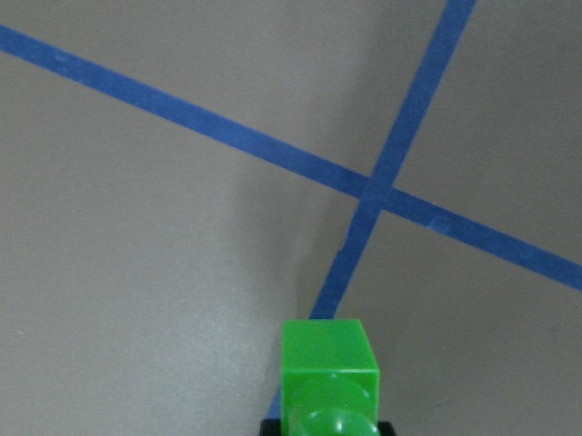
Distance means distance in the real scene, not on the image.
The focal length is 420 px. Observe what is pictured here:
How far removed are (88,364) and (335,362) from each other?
0.423 feet

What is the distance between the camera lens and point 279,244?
18.2 centimetres

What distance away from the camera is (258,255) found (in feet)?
0.60

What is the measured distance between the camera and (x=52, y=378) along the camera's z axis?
200 mm

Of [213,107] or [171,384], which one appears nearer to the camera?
[213,107]

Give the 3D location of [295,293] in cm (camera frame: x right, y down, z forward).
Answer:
(0.1, 3.4, 18.5)

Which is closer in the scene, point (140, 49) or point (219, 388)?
point (140, 49)

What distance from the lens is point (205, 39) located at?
0.17m

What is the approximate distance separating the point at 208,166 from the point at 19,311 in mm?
114

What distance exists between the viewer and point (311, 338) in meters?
0.15

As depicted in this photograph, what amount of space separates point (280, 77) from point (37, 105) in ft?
0.34

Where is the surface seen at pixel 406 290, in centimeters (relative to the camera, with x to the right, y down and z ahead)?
(4.9, 3.2, 18.1)

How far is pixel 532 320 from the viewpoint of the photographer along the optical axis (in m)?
0.18

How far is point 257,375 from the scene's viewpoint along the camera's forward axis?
0.19 meters

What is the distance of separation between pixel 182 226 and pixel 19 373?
111 mm

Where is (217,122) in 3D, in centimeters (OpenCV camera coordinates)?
(-3.1, -3.9, 17.5)

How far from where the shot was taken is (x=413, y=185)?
0.17m

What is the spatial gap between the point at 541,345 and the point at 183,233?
16.3 cm

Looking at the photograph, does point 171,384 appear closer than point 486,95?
No

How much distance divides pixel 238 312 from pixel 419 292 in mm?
80

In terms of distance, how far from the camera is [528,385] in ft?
0.61
